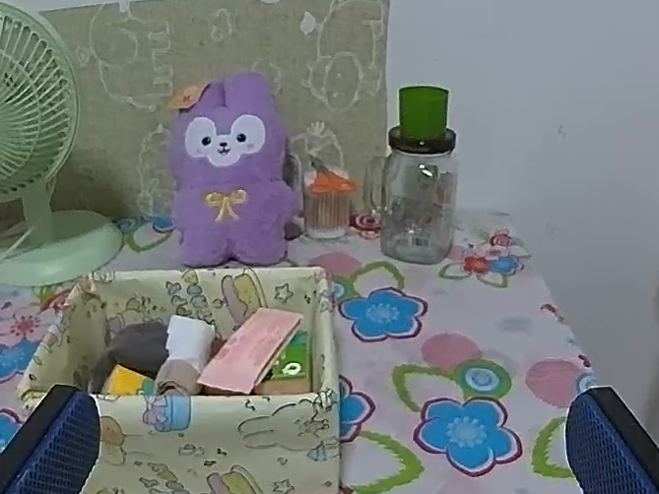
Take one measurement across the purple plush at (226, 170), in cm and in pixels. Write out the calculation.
Actual size ≈ 12.5 cm
Opposite edges: (173, 173), (283, 167)
Size in the image = √((283 − 173)² + (173 − 167)²) = 110 px
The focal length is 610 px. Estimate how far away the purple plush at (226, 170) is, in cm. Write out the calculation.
Distance = focal length × actual size / size in the image = 610 × 12.5 / 110 = 69.3 cm
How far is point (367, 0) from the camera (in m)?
0.682
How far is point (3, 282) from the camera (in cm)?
63.0
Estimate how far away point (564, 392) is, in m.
0.463
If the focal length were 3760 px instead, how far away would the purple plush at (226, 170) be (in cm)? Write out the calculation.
Distance = focal length × actual size / size in the image = 3760 × 12.5 / 110 = 427.3 cm
